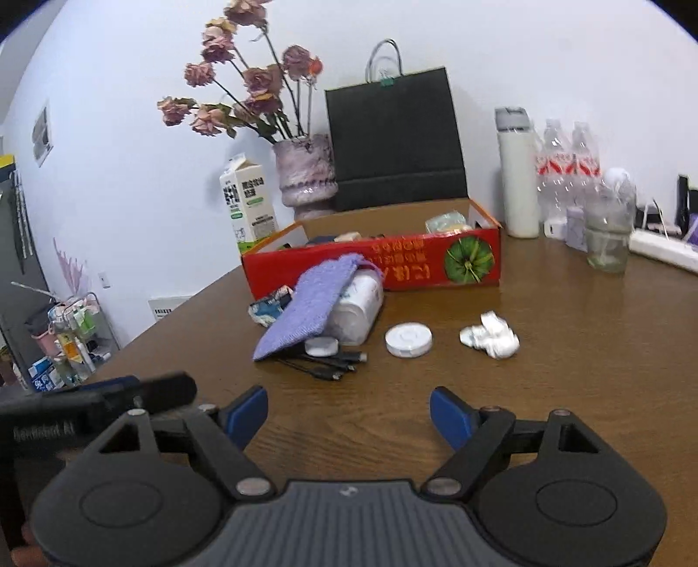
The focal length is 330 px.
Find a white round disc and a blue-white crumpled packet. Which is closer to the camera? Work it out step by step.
White round disc: at (409, 340), depth ≈ 26.1 cm
Blue-white crumpled packet: at (271, 308), depth ≈ 37.3 cm
Compare the depths: 26.1 < 37.3
Answer: white round disc
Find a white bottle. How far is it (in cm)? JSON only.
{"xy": [517, 175], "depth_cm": 44.5}
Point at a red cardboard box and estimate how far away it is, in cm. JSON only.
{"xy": [393, 266], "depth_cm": 36.0}
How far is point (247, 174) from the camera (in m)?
0.566
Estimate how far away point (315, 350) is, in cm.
27.2
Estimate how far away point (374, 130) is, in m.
0.529
